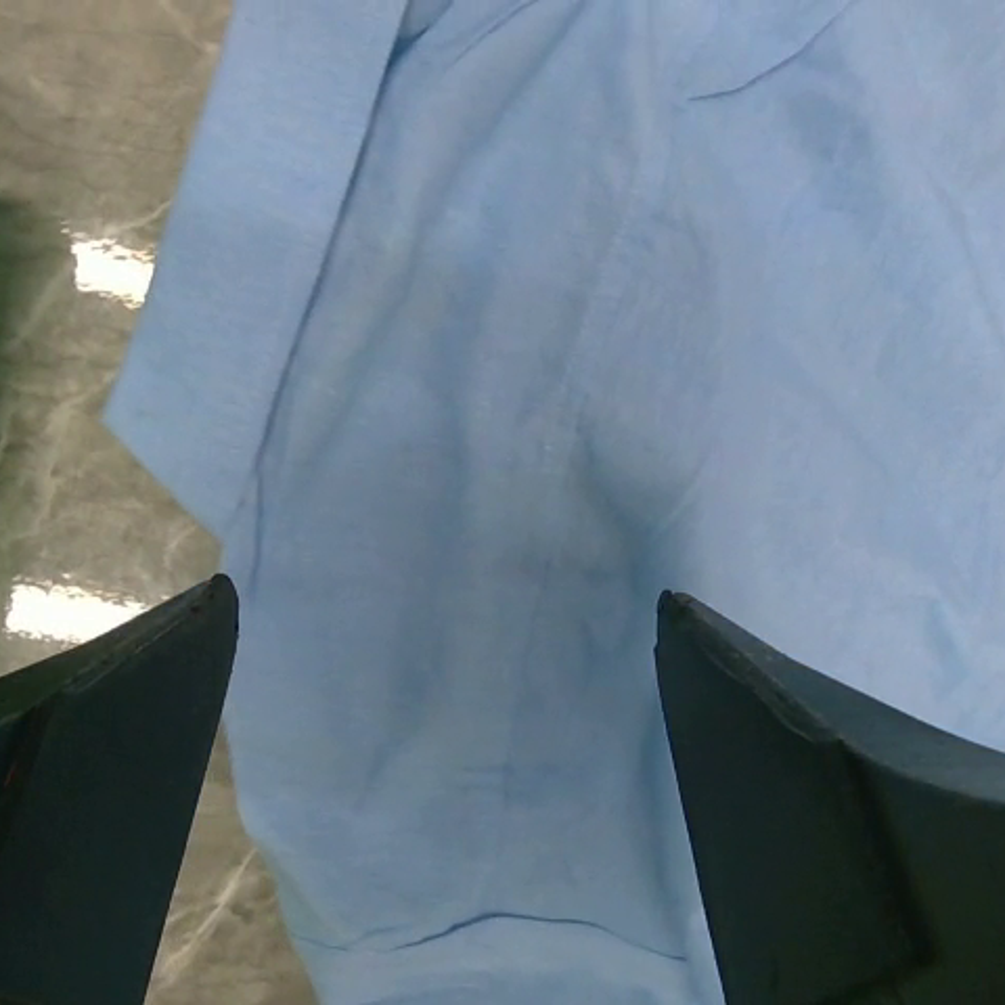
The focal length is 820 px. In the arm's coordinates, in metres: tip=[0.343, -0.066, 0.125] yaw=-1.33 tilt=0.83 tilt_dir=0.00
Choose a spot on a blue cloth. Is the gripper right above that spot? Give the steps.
Blue cloth: at (560, 308)
Where the gripper would land: (374, 539)
Error right in the picture ≈ 0.056 m
Error up in the picture ≈ 0.070 m
Picture right, in the arm's axes = (cos(yaw), sin(yaw)) = (cos(-1.33), sin(-1.33)) = (0.238, -0.971)
Picture up, in the arm's axes = (-sin(yaw), cos(yaw)) = (0.971, 0.238)
Move = error right · picture right + error up · picture up = 0.056 · (0.238, -0.971) + 0.070 · (0.971, 0.238) = (0.081, -0.038) m
Target = tip + move = (0.343, -0.066) + (0.081, -0.038) = (0.424, -0.104) m
Length of the move = √(0.081² + (-0.038)²) = 0.089 m
Lined up (within 0.02 m)? 0.089 ≥ 0.02, so no
